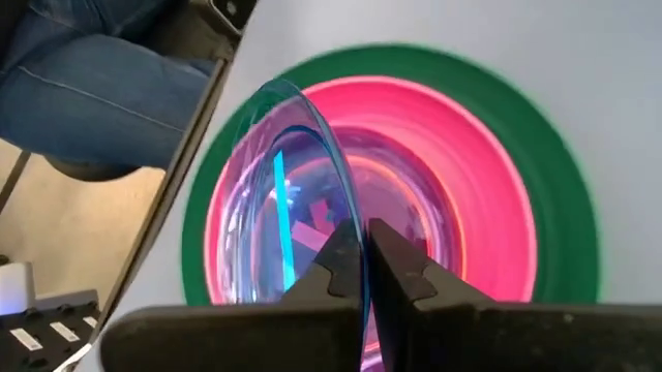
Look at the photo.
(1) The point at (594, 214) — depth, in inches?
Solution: ~6.9 inches
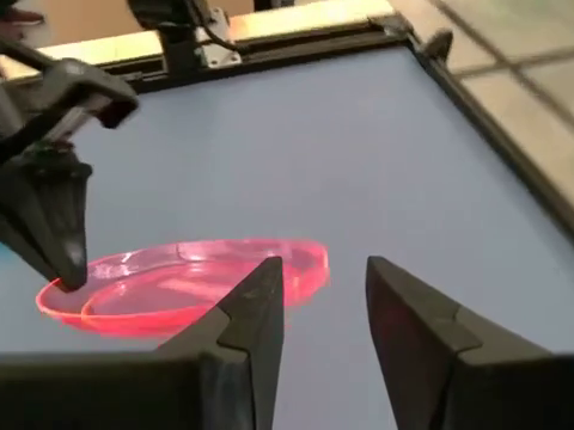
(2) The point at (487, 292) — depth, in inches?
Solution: ~15.2 inches
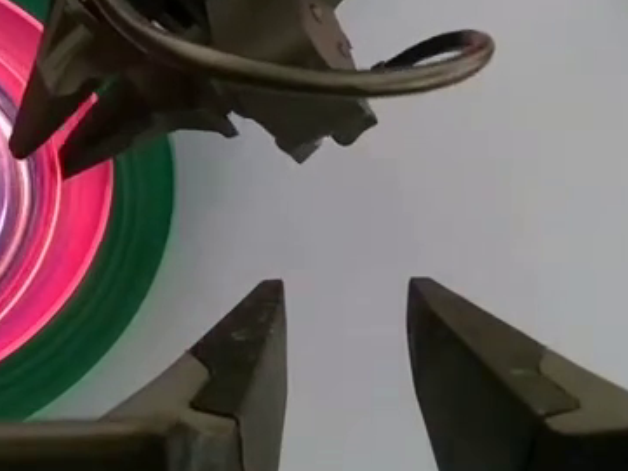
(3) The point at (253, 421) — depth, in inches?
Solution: ~2.8 inches
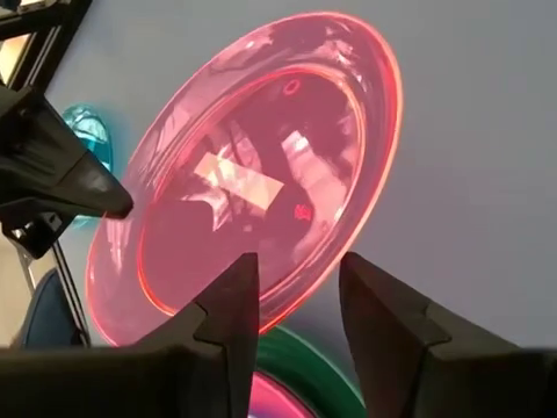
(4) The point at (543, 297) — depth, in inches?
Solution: ~8.4 inches
